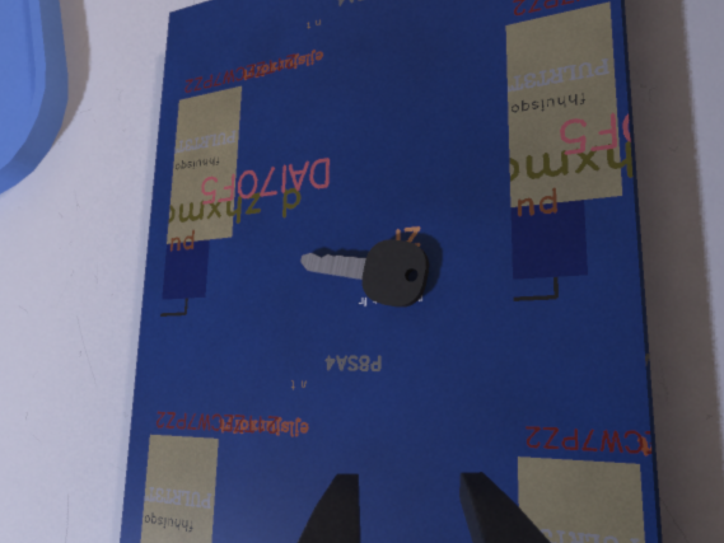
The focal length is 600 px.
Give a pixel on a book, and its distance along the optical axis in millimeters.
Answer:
(353, 382), 177 millimeters

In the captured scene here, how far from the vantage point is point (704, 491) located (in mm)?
145

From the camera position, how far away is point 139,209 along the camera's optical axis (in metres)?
0.243

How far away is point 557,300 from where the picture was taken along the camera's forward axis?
0.157 metres

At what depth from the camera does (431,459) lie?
163mm

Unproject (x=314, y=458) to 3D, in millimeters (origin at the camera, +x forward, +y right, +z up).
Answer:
(177, -14, -55)

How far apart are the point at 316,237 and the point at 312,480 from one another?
7.4 cm

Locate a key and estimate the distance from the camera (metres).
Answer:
(381,271), 0.176 metres

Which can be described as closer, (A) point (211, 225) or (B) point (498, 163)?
(B) point (498, 163)

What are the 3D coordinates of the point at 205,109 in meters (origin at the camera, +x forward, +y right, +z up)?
(0.222, -0.058, 0.060)

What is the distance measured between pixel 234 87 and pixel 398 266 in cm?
9.7

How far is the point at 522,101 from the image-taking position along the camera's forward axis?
0.563 feet

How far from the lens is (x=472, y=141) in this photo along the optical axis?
0.576ft

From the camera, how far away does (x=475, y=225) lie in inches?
6.71

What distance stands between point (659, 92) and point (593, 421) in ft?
0.307

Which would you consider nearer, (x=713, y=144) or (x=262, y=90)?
(x=713, y=144)

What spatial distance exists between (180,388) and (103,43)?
0.168 m

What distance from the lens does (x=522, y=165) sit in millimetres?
168
